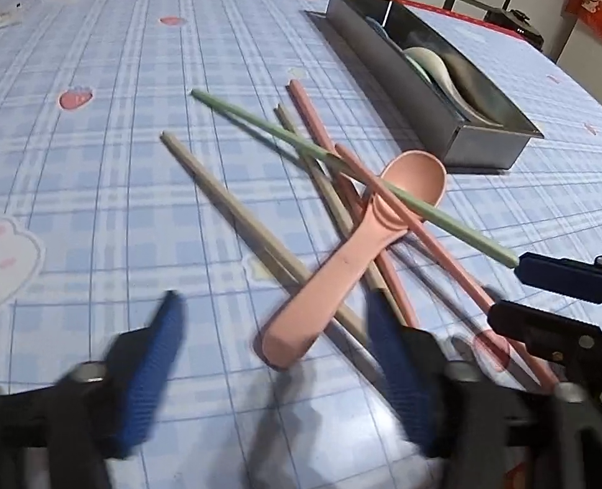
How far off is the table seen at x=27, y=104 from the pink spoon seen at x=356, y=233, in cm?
22.8 cm
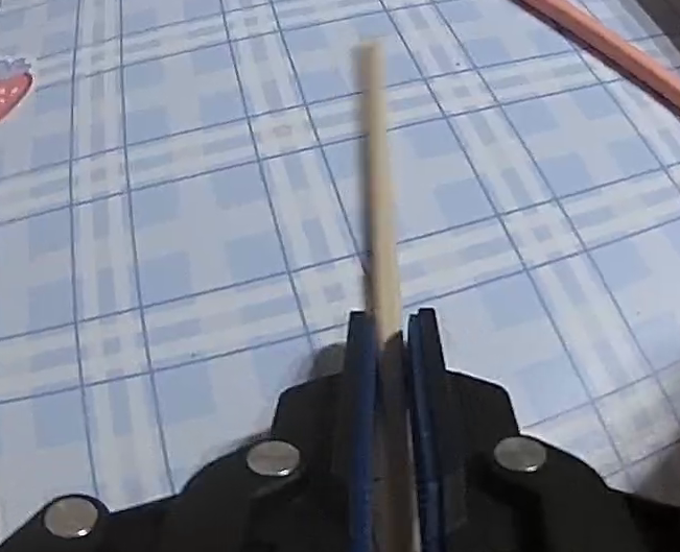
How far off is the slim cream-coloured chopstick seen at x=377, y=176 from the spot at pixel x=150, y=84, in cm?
7.5 cm
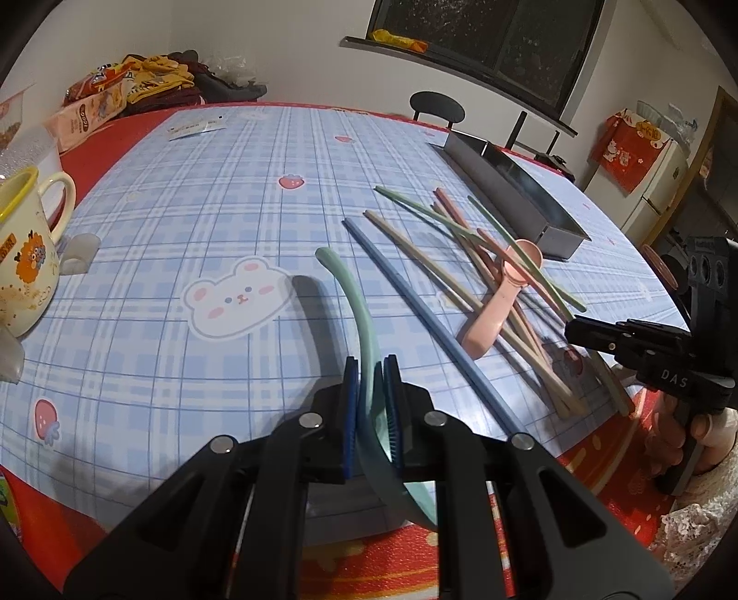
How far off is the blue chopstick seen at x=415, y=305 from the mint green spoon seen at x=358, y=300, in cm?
5.1 cm
